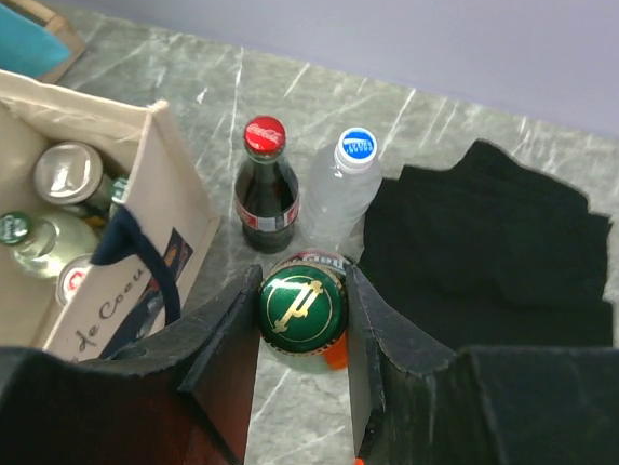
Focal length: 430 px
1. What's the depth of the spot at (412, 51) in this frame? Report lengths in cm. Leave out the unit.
52.0
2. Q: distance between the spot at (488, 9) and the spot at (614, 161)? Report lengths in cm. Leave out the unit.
30.7
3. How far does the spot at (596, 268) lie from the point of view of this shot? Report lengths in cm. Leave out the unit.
49.6
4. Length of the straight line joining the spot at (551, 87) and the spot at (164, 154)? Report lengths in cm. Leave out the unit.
48.6
